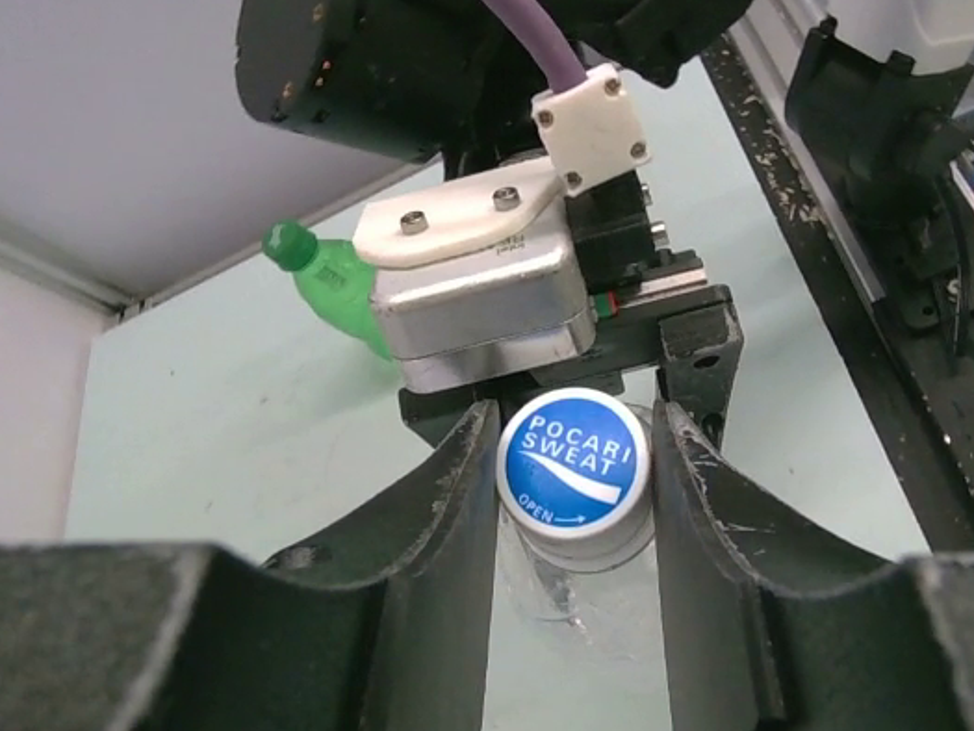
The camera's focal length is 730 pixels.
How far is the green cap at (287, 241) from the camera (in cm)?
45.6
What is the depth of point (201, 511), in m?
0.620
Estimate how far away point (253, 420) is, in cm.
64.1
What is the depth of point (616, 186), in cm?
15.1
